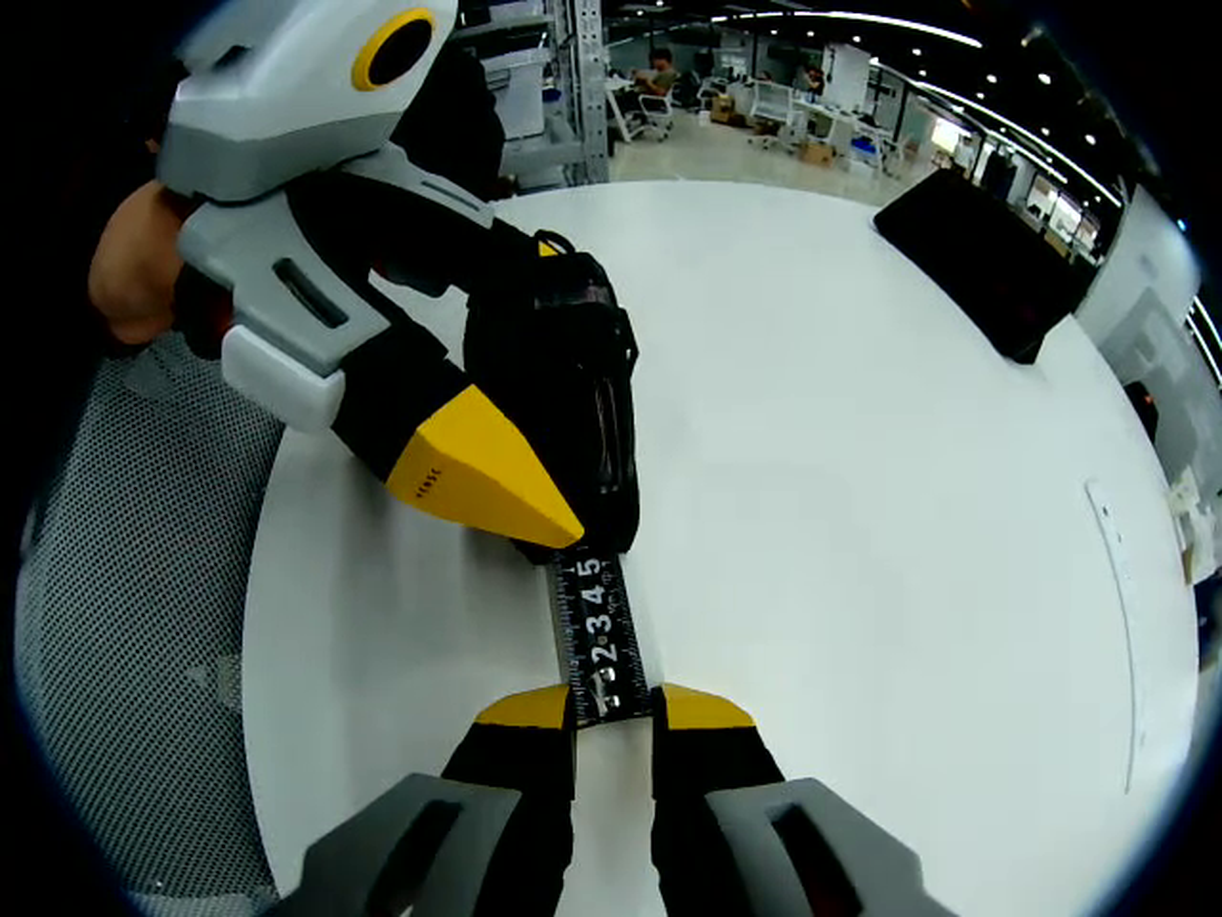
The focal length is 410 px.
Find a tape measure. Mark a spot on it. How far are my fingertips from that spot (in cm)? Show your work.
Where the fingertips would meet: pixel (627, 668), depth ≈ 12.5 cm
Tape measure: pixel (596, 635), depth ≈ 11.6 cm
Ahead = object depth − fingertip depth = 11.6 − 12.5 = -0.9 cm
Right of the fingertips ≈ -1.0 cm
Down from the fingertips ≈ -1.6 cm
Straight-line distance = √(ahead² + right² + down²) = √((-0.9)² + (-1.0)² + (-1.6)²) = 2.1 cm
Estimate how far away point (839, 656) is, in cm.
12.8
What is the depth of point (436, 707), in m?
0.125
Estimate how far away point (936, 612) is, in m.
0.131
